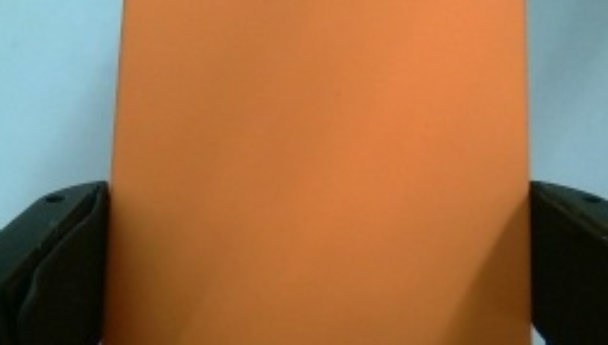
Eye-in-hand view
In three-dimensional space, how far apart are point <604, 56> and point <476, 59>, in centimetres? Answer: As the crow flies, point <604, 56> to point <476, 59> is 16 cm.
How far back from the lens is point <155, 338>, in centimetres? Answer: From the lens, point <155, 338> is about 8 cm away.
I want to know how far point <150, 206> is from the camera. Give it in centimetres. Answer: In this image, the depth of point <150, 206> is roughly 8 cm.
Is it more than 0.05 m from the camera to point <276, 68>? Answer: Yes
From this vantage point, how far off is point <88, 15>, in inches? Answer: The camera sees point <88, 15> at a depth of 8 in.
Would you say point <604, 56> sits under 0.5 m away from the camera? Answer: Yes
